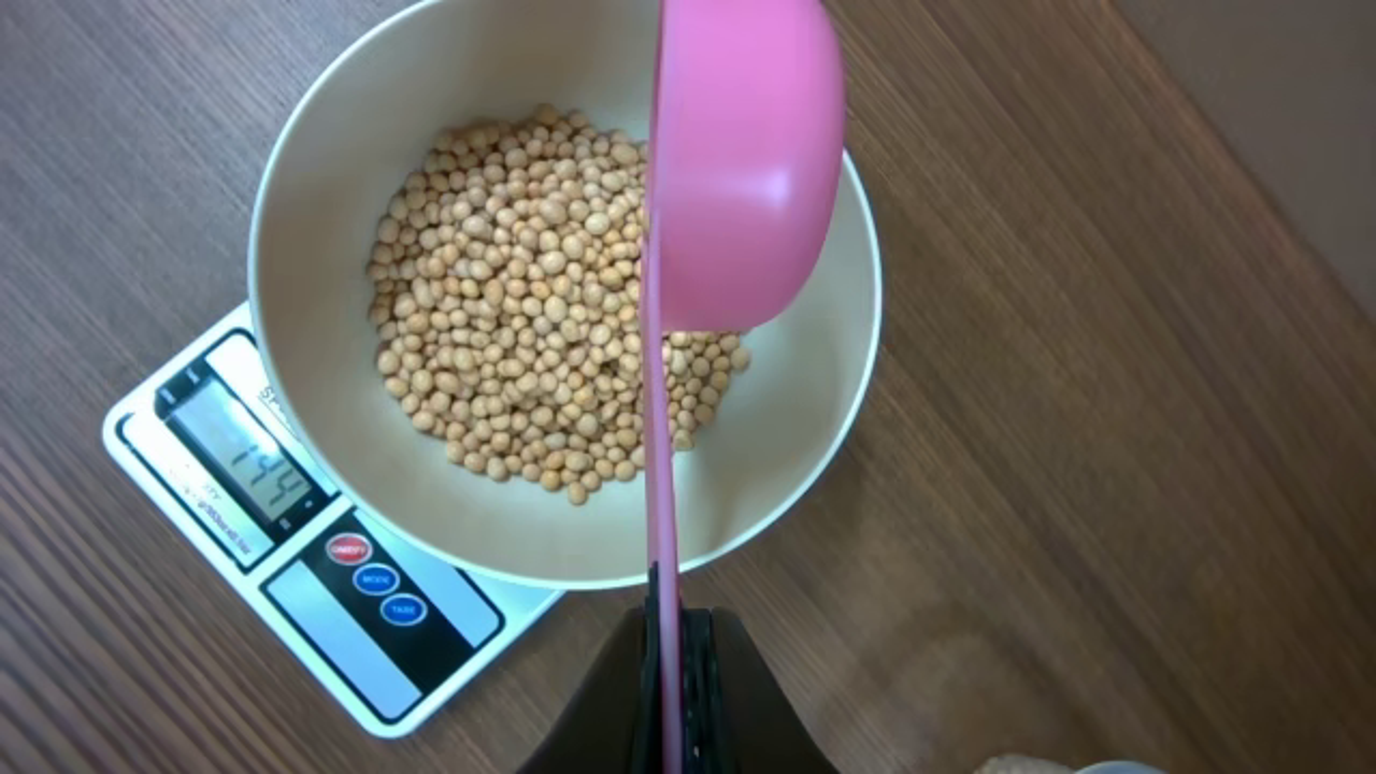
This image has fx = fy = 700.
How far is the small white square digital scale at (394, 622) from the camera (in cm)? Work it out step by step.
True size ≈ 15.1 cm
Edge pixels: (179, 356), (474, 674)
Size in pixels = √((474 - 179)² + (674 - 356)²) = 434 px
Distance from the camera = focal length · true size / size in pixels = 700 · 15.1 / 434 = 24.4 cm
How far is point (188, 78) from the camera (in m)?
0.27
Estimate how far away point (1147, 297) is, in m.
0.35
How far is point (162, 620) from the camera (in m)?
0.24
